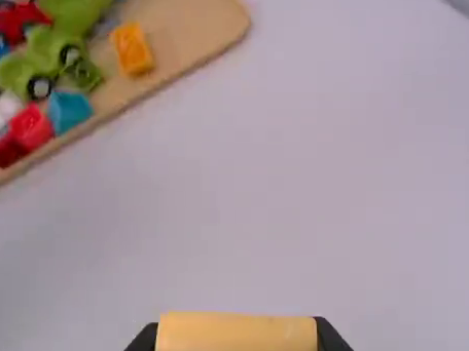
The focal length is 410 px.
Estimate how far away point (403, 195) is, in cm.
31.6
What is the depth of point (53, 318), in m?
0.33
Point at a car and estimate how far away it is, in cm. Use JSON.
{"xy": [4, 26], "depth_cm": 47.1}
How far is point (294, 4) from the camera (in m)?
0.43
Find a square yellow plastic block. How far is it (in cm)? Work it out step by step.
Location: (128, 37)
Edges: (118, 54), (146, 44)
Apparent size = sqrt((146 - 118)**2 + (54 - 44)**2) = 30 px
Physical size ~ 3.1 cm
Depth = focal length * physical size / apparent size = 410 * 3.1 / 30 = 42.4 cm
